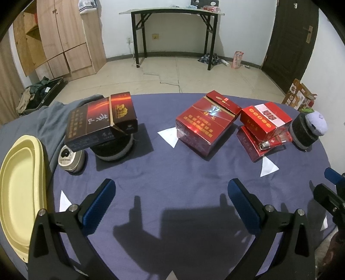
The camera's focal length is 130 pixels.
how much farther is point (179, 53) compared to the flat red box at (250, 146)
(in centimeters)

136.1 cm

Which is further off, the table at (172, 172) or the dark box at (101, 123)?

The table

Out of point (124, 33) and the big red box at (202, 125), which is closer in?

The big red box at (202, 125)

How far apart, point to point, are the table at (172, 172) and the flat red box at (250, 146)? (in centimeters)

12.7 cm

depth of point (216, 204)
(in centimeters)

15.3 cm

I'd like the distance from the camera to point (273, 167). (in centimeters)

17.7 cm

